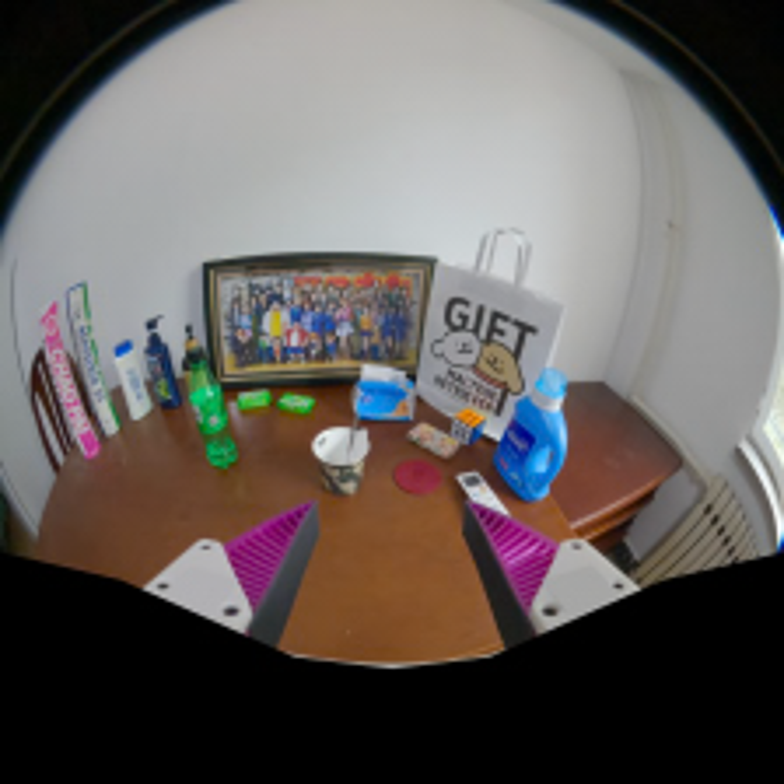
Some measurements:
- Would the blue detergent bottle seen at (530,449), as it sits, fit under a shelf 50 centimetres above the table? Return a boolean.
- true
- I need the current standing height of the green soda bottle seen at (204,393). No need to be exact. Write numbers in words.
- twenty-two centimetres
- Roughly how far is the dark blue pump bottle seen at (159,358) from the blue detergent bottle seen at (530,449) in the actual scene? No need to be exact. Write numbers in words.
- eighty-four centimetres
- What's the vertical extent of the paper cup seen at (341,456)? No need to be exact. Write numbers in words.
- nine centimetres
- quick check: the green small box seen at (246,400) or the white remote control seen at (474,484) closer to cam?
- the white remote control
